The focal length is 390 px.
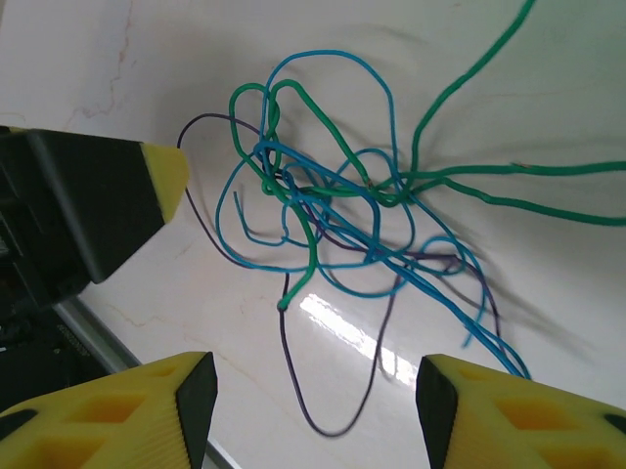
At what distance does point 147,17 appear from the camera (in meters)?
0.273

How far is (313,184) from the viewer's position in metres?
0.206

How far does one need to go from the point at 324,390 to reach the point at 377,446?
0.038m

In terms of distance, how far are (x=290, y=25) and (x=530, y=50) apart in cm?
12.4

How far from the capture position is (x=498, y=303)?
0.543 feet

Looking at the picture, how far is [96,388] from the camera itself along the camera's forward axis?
72mm

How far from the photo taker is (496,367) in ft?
0.544

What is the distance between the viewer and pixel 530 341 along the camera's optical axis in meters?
0.159

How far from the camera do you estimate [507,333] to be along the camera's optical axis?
164mm

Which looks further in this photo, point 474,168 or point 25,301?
point 474,168

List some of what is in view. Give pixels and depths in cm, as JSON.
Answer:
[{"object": "knot", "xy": [322, 205], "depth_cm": 19.8}]

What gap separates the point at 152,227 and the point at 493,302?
0.490 ft

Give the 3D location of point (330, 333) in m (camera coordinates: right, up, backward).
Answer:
(0.010, -0.053, -0.205)

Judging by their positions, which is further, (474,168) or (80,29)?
(80,29)

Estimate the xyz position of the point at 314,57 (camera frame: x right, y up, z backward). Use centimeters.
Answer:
(0.2, 9.6, -20.7)

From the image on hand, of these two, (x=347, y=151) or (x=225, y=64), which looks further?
(x=225, y=64)

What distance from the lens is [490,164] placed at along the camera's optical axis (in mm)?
166

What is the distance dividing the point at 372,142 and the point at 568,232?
94mm
